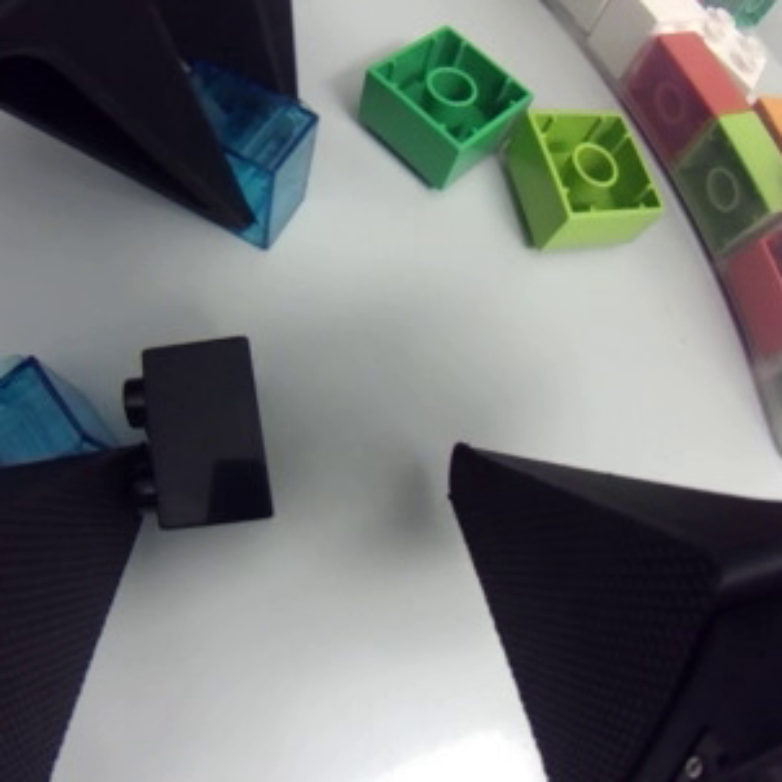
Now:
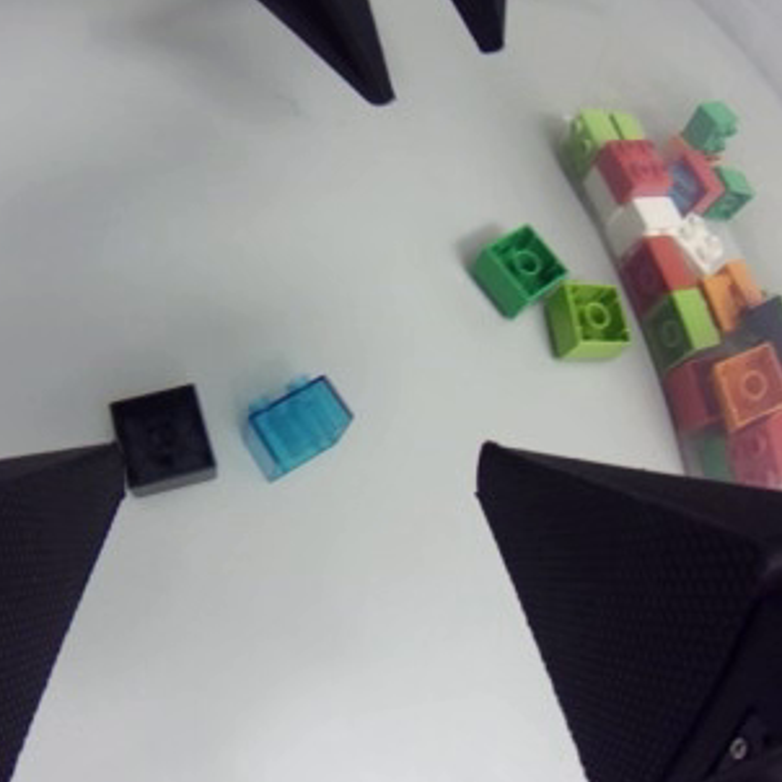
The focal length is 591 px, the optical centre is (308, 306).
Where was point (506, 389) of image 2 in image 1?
[444, 315]
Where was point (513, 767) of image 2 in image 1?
out of view
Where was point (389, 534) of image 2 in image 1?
[239, 609]
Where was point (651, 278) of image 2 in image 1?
[676, 99]
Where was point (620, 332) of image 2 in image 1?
[638, 193]
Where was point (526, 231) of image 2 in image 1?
[448, 38]
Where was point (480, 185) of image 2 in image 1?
out of view
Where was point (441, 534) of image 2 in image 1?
[336, 600]
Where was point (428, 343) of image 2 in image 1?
[291, 250]
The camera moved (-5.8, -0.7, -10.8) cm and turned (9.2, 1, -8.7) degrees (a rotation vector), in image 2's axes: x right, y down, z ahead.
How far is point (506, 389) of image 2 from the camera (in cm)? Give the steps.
Match in image 1: (444, 315)
Lens distortion: too large to triangulate
Depth ≈ 24.7 cm
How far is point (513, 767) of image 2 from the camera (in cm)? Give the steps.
Match in image 1: out of view, so can't triangulate
Depth ≈ 16.7 cm
